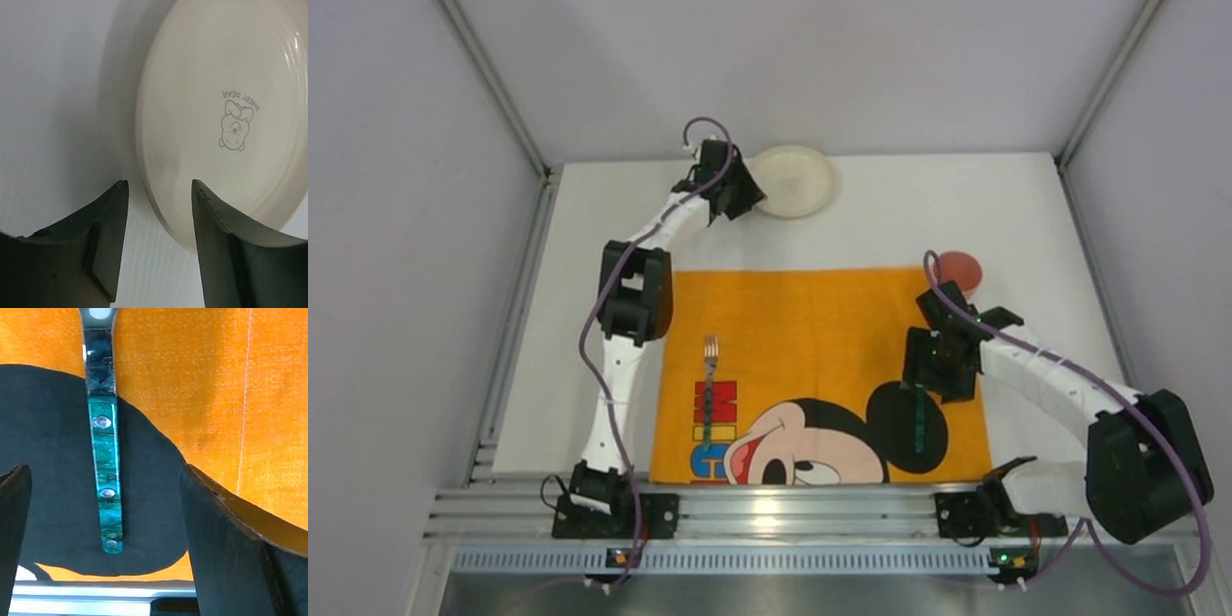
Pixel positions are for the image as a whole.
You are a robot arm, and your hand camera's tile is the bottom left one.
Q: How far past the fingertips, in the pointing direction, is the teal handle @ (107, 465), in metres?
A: ~0.012m
